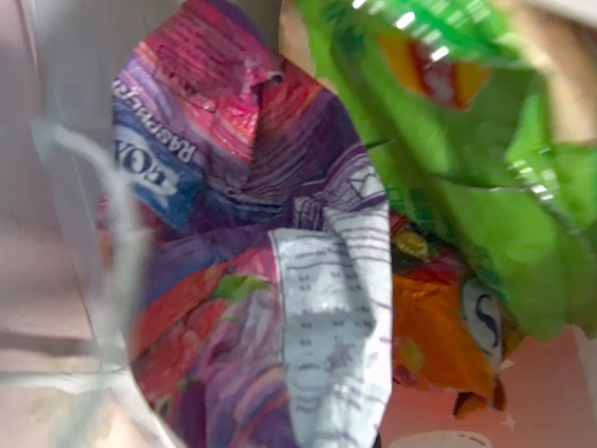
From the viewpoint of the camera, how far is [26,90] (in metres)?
0.122

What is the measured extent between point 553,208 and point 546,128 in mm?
23

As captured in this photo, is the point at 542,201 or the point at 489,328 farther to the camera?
the point at 489,328

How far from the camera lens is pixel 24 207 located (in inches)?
4.70

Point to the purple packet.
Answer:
[236,273]

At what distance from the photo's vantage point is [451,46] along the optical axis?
90mm

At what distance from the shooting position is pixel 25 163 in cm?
12.1

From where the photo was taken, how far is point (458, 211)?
0.128m

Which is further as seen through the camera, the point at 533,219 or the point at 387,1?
the point at 533,219

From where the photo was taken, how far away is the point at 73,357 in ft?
0.418

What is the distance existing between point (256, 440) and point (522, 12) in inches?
3.59

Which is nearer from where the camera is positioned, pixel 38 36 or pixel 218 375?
pixel 218 375

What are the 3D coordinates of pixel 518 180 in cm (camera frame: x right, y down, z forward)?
(5.8, -1.1, 11.0)

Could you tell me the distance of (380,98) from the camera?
13.1 cm

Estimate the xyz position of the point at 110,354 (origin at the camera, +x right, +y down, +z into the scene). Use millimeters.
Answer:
(-60, 39, 137)

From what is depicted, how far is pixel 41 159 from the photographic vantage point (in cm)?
12.4

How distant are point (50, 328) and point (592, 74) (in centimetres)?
15.2

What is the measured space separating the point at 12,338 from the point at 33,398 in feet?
0.056
